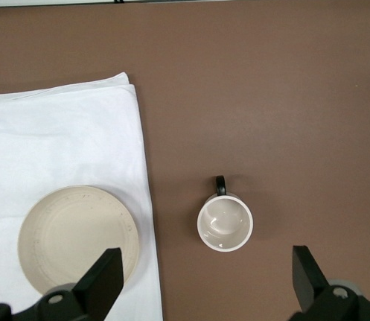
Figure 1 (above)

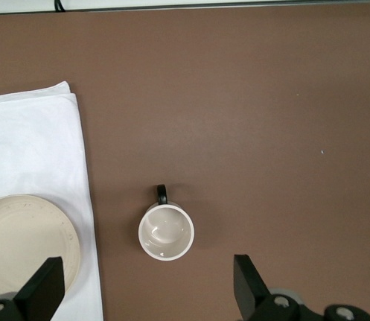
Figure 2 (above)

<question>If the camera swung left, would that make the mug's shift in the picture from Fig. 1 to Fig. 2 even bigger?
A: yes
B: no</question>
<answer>B</answer>
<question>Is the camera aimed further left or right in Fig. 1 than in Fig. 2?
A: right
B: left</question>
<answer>B</answer>
